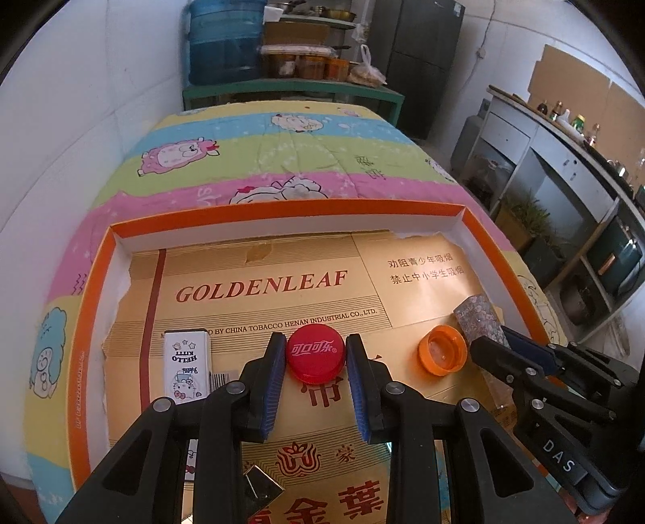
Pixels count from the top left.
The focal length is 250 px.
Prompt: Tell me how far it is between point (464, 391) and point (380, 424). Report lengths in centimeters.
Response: That's roughly 10.0 centimeters.

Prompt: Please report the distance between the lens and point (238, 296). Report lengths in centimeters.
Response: Around 14.7 centimeters.

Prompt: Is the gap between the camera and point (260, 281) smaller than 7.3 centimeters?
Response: no

